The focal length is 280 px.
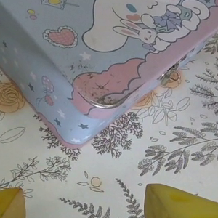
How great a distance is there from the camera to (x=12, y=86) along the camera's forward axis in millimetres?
213

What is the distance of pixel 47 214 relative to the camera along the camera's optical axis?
0.594 ft

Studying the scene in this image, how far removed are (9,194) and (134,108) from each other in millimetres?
168

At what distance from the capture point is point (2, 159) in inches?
7.33

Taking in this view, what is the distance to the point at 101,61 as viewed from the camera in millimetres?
157

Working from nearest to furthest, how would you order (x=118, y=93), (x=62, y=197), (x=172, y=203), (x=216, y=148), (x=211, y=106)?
(x=172, y=203) → (x=118, y=93) → (x=62, y=197) → (x=216, y=148) → (x=211, y=106)

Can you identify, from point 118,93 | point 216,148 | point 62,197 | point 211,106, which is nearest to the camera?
point 118,93

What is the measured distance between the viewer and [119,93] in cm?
15.0

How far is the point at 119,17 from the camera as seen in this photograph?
0.177 metres

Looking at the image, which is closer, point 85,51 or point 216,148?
point 85,51

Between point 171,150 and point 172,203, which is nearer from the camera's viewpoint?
point 172,203

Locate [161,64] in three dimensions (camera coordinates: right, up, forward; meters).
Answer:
(0.031, 0.026, 0.170)

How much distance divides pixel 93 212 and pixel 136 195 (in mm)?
34

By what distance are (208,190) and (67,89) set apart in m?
0.146

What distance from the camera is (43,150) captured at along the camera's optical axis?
0.652 ft

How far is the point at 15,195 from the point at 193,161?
0.181 metres

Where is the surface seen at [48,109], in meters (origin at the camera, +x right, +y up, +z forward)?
(-0.040, 0.000, 0.186)

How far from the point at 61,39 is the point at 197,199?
0.108 metres

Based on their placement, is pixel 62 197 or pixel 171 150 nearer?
pixel 62 197

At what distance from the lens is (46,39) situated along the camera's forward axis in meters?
0.150

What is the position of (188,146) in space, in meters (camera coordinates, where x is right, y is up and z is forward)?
(0.065, -0.030, 0.242)

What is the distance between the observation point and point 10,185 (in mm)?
181

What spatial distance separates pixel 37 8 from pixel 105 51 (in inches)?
1.84
